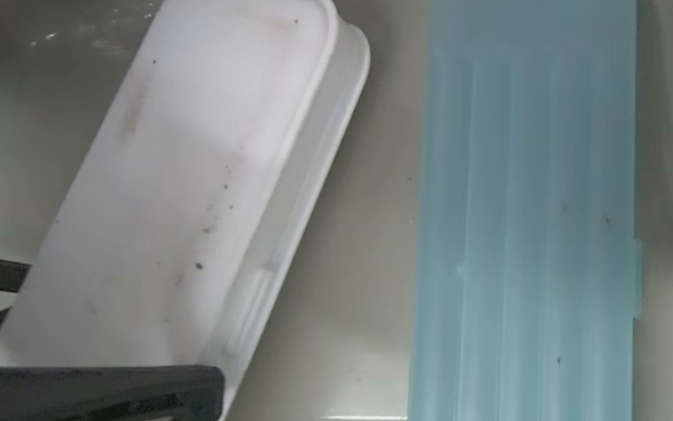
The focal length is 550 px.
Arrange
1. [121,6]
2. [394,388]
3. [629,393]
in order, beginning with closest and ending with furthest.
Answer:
[629,393], [394,388], [121,6]

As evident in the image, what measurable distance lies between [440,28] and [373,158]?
0.184ft

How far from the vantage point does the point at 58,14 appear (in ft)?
0.920

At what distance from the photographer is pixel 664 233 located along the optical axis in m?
0.177

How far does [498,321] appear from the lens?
6.70 inches

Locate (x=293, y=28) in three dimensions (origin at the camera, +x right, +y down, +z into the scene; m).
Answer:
(-0.013, -0.060, 0.193)

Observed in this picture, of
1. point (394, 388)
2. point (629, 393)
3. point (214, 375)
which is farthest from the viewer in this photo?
point (394, 388)

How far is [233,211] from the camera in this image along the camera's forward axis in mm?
193

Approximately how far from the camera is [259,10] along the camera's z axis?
0.654 feet

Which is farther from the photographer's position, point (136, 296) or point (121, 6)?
point (121, 6)

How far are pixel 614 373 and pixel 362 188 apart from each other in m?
0.109

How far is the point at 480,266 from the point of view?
0.570 ft

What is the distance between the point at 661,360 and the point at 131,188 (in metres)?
0.193

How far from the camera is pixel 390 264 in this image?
0.700 feet

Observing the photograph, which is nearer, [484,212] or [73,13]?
[484,212]

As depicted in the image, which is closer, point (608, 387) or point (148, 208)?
point (608, 387)

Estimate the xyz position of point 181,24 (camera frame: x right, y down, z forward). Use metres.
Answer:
(-0.055, -0.065, 0.212)

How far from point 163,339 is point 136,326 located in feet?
0.037

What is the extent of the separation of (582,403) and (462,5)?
127 millimetres

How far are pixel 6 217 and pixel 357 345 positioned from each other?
0.576ft

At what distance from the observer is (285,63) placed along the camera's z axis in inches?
7.57

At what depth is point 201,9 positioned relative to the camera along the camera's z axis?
21.0cm

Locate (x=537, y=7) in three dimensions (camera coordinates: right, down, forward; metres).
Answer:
(0.069, -0.064, 0.172)
